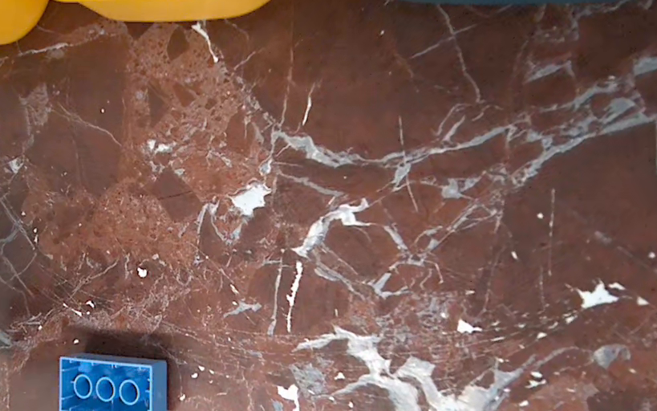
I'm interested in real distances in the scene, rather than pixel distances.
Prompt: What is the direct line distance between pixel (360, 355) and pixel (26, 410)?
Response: Best guess: 22.1cm.

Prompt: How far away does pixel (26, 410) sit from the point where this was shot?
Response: Its depth is about 31.6cm.

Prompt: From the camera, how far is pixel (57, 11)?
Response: I'd say 33.8cm.

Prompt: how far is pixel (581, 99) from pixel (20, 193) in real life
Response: ~31.3cm

